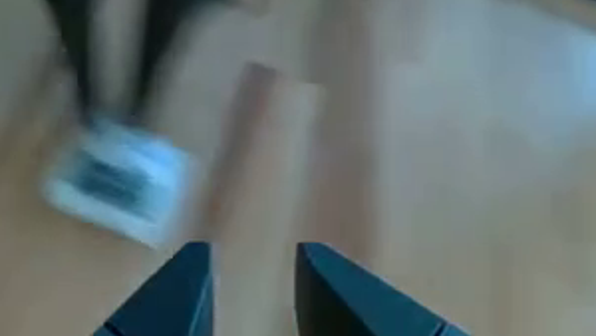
Question: What is the distance between the packet at [116, 179] and the spot at pixel [531, 140], measured point to point? Measure in m. Return JSON.
Answer: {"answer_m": 0.257}

Question: What is the distance between the spot at pixel [465, 287] and the spot at pixel [193, 263], measured point to point? Measure in m. Return JSON.
Answer: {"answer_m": 0.254}

Question: What is the distance between the spot at pixel [271, 299] and the spot at pixel [54, 168], measured point to point? Measure in m. Return JSON.
Answer: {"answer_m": 0.112}

Question: What is the distance between the spot at pixel [144, 116] and the spot at pixel [46, 26], measured point to point? Measure in m. Return JSON.
Answer: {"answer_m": 0.078}

Question: Camera-to-spot at pixel [144, 116] range? Measure in m. Return JSON.
Answer: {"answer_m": 0.308}

Question: Tell me how far into the scene the spot at pixel [54, 168] sits, measured from the camera. Measure in m. Return JSON.
Answer: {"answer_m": 0.277}

Question: The spot at pixel [271, 299] and the spot at pixel [46, 26]: how much farther off is the second one? Measure in m. Return JSON.
Answer: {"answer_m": 0.043}

Question: depth of the packet at [116, 179]
Measure in m. Return JSON.
Answer: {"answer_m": 0.285}

